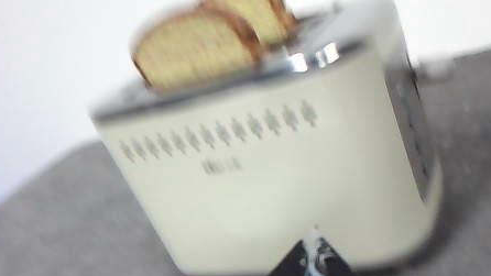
Determine whether the bread at x=202, y=43 is narrower than 3 centimeters. True or false?
Answer: False
camera to the bread at x=202, y=43 distance pls
(Unit: centimetres) Just the number.
Answer: 34.3
